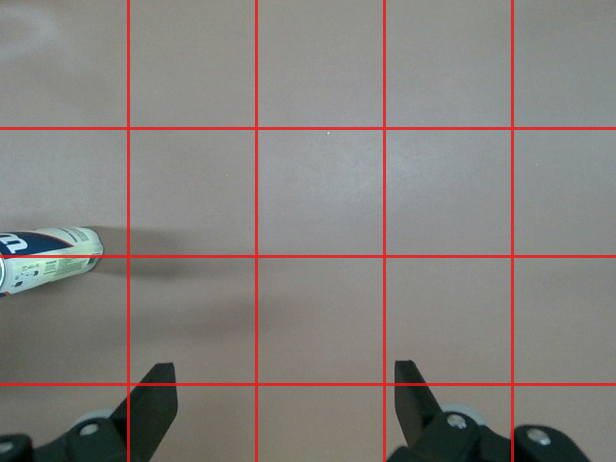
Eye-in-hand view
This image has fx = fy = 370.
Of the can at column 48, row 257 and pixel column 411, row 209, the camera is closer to the can at column 48, row 257.
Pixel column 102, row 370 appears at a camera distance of 0.608m.
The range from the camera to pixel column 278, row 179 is 0.591m.
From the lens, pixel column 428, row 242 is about 0.601m away.
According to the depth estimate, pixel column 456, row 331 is 0.611m from the camera.
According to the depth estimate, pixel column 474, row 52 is 0.582m from the camera.
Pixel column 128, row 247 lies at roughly 0.595m from the camera.
